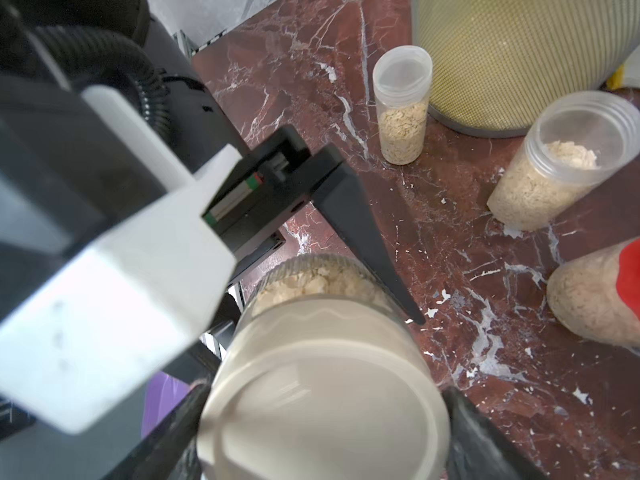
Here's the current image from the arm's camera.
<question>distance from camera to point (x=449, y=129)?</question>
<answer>The depth is 35.5 cm.</answer>
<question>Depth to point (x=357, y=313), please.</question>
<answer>It's about 8.5 cm away.</answer>
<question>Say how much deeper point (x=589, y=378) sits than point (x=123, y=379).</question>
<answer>20.9 cm farther.</answer>
